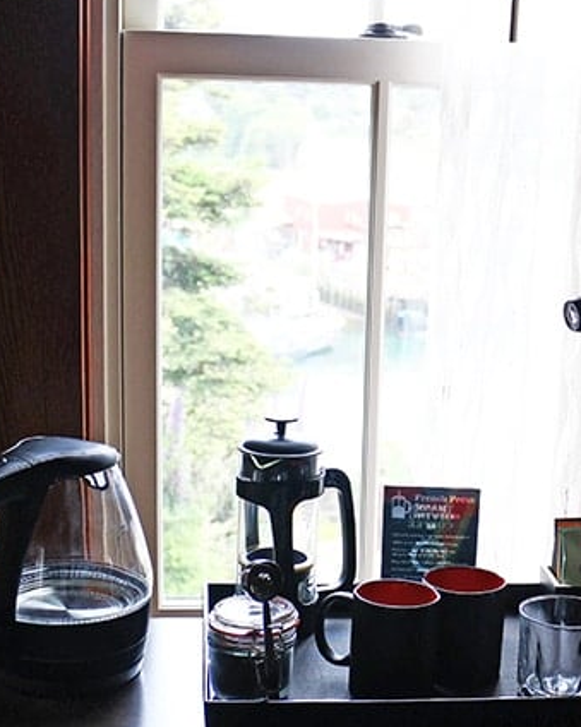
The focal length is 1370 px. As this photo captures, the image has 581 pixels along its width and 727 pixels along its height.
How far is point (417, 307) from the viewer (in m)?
1.84

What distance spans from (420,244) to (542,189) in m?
0.20

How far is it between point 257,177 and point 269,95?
0.10 meters

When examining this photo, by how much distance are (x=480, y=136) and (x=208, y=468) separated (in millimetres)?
567

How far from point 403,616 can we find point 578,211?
23.2 inches

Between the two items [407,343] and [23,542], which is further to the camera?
[407,343]

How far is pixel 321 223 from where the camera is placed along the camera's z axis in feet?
6.02

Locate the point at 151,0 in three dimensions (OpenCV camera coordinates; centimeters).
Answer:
(-17, -46, 179)

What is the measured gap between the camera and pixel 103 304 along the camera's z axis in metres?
1.72

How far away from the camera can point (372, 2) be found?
1.81 meters

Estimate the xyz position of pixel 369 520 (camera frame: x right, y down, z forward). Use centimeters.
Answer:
(11, 21, 186)

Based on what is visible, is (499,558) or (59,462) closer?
(59,462)

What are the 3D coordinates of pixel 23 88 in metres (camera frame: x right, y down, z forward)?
(-0.30, -0.31, 1.60)

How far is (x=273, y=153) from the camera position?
1814 mm

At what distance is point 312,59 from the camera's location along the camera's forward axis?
178cm

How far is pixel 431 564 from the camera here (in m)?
1.56

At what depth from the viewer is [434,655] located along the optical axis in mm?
1362

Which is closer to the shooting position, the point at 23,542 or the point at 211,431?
the point at 23,542

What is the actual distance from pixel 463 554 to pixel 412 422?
33cm

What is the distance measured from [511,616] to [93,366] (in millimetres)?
588

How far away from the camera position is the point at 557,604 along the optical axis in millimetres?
1411
